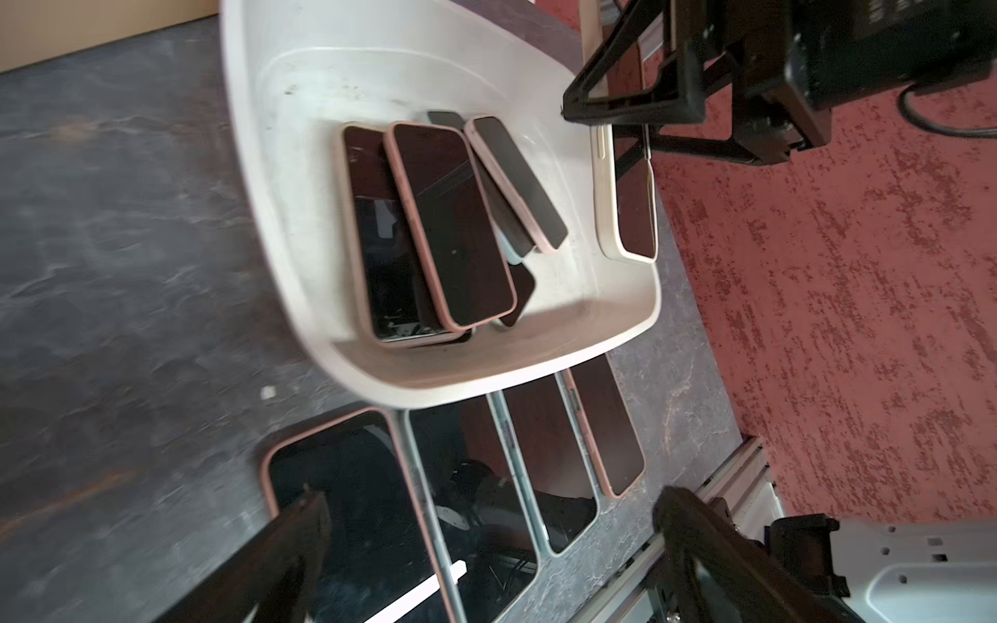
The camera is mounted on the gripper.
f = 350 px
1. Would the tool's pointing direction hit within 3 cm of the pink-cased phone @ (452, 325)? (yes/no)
no
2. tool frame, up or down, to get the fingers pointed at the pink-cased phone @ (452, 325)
down
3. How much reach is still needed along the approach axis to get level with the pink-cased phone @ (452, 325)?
~14.8 cm
